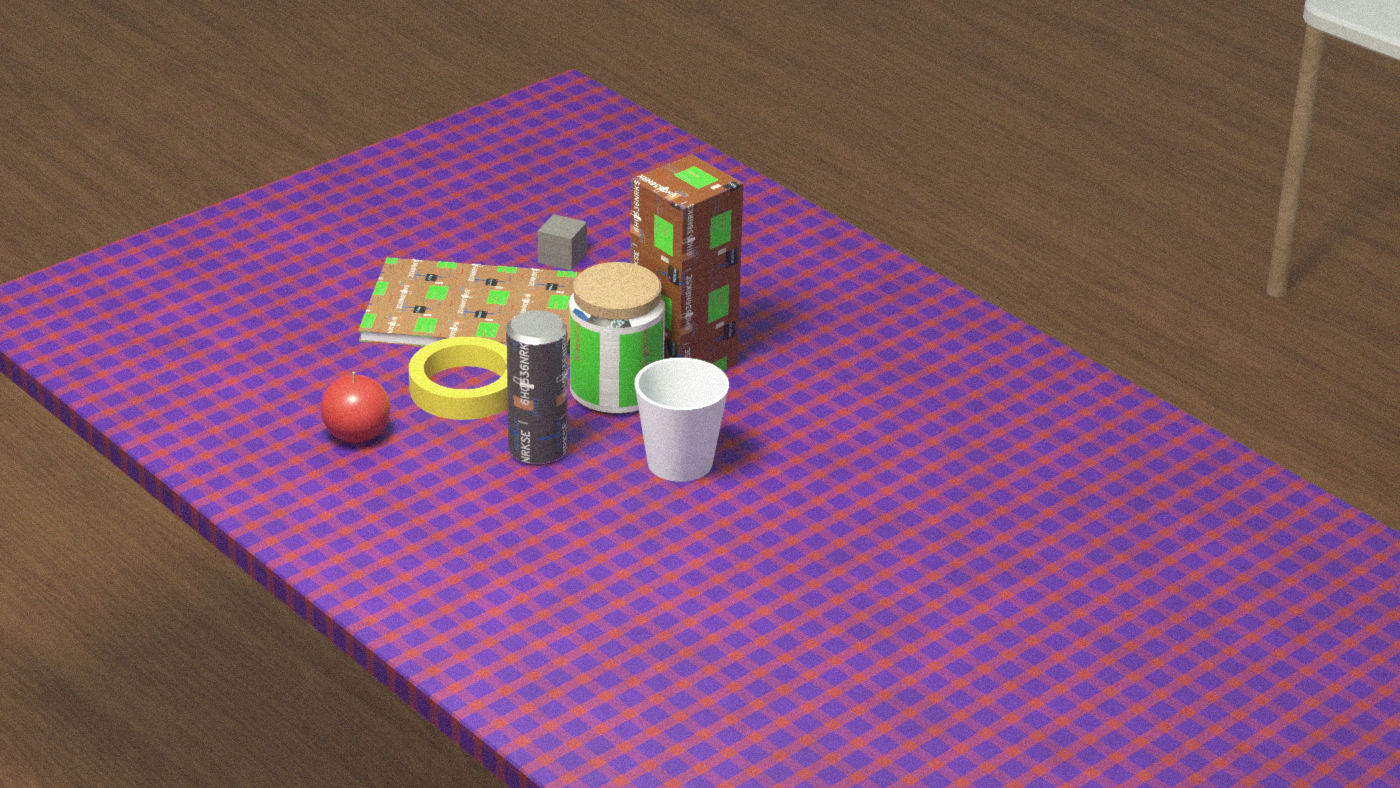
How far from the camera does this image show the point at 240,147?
454.9 centimetres

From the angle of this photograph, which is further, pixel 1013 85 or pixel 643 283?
pixel 1013 85

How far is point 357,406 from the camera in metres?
2.582

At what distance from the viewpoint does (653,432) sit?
2552 millimetres

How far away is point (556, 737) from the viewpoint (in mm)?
2287

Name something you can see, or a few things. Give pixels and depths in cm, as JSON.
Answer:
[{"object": "box", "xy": [692, 255], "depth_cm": 262.5}, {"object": "cup", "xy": [681, 416], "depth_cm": 252.7}]

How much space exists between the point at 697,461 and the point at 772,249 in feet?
1.343

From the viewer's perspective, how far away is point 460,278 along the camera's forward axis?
283.3 cm

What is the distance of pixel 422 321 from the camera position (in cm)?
276.7

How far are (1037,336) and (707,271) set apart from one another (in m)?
0.350

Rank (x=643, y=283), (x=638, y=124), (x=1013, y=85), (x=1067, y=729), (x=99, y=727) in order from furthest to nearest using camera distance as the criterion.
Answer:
(x=1013, y=85)
(x=99, y=727)
(x=638, y=124)
(x=643, y=283)
(x=1067, y=729)

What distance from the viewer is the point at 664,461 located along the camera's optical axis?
2.567 meters

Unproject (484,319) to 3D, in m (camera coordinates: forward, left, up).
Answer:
(2.772, 0.204, 0.071)

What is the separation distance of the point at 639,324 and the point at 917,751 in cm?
52.3

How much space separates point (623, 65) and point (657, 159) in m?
1.770

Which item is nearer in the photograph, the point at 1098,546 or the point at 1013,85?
the point at 1098,546

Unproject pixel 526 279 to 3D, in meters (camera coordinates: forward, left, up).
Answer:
(2.834, 0.168, 0.111)

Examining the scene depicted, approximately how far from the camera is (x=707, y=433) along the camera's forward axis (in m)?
2.551
